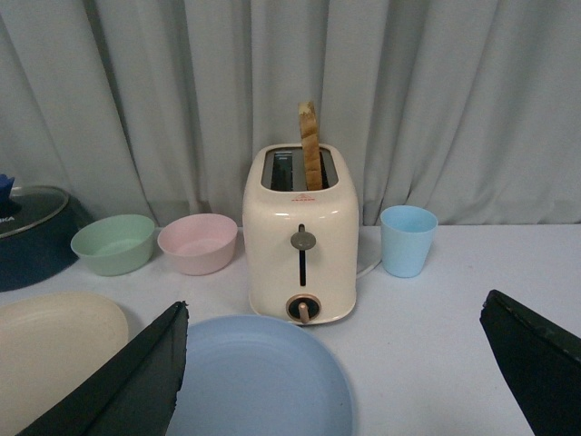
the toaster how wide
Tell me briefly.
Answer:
roughly 4.9 inches
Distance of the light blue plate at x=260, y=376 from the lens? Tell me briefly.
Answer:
14.9 inches, roughly.
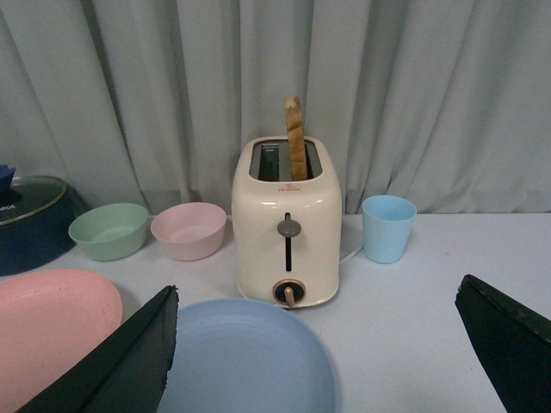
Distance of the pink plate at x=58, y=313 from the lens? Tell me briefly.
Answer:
17.2 inches, roughly.
